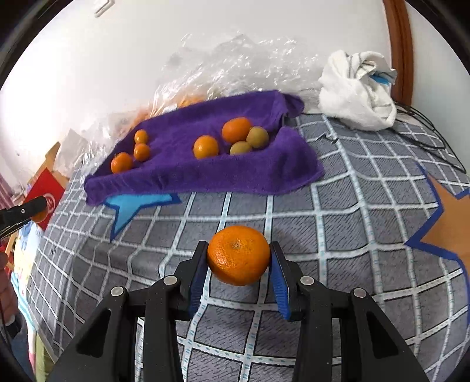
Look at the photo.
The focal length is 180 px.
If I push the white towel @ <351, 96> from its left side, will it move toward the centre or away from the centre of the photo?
away from the centre
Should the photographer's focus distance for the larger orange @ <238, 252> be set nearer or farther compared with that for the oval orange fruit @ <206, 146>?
nearer
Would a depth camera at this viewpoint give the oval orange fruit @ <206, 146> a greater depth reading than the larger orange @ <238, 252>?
yes
